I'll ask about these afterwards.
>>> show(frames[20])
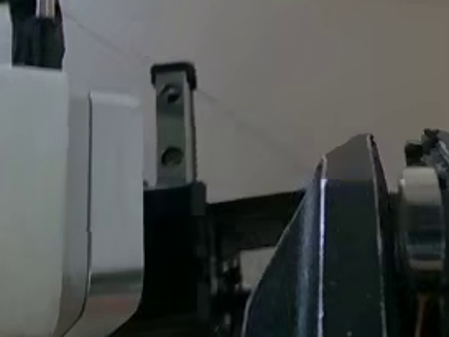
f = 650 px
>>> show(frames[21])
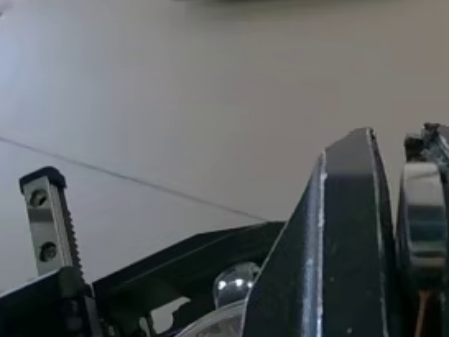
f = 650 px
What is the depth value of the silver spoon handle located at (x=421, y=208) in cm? Looks like 6.4 centimetres.
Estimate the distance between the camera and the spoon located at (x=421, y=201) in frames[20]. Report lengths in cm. Somewhere near 6.8 centimetres.
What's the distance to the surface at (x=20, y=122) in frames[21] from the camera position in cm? It's 56.5 centimetres away.
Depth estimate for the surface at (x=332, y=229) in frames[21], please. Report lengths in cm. 6.8 centimetres from the camera.
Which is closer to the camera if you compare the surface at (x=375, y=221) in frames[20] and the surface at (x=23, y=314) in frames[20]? The surface at (x=375, y=221) in frames[20] is in front.
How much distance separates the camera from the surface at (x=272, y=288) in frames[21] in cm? Looks like 6.6 centimetres.
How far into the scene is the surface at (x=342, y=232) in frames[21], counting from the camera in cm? It's roughly 6.7 centimetres from the lens.
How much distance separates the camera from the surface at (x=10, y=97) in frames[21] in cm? That's 61.1 centimetres.
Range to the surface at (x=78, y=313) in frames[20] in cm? Maybe 12.2 centimetres.
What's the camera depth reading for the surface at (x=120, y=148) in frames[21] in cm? Roughly 46.5 centimetres.
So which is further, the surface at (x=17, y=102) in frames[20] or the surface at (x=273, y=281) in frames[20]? The surface at (x=17, y=102) in frames[20] sits farther back.
